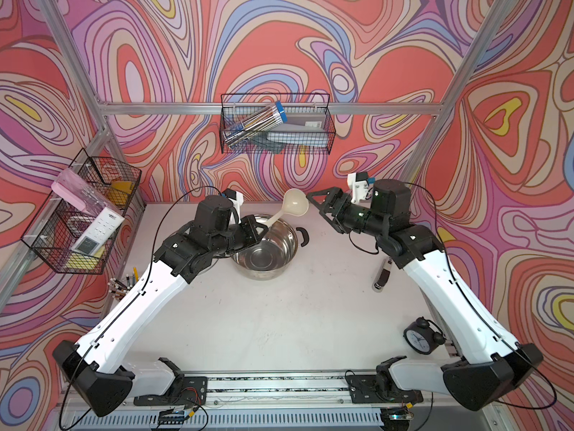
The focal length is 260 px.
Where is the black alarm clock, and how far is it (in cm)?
(412, 333), 81.3 cm
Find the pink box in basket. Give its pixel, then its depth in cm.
(68, 182), 75.2 cm
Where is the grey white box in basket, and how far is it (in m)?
(307, 128), 0.900 m
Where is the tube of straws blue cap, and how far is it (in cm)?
(274, 115), 78.9 cm
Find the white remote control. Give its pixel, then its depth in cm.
(103, 225), 69.3 cm
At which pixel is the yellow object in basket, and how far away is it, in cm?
(118, 191), 79.2 cm
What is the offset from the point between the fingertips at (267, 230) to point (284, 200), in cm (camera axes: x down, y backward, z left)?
-9.2, -14.2, -6.1
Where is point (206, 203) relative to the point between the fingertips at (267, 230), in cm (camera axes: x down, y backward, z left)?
-5.4, 19.0, 12.2
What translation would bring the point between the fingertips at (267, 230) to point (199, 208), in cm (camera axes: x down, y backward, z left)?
-4.3, 19.2, 13.5
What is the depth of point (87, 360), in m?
0.385
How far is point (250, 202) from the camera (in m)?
1.267
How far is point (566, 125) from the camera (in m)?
0.565
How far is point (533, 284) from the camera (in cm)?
63.2
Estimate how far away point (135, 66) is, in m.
0.825
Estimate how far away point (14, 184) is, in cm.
61.0
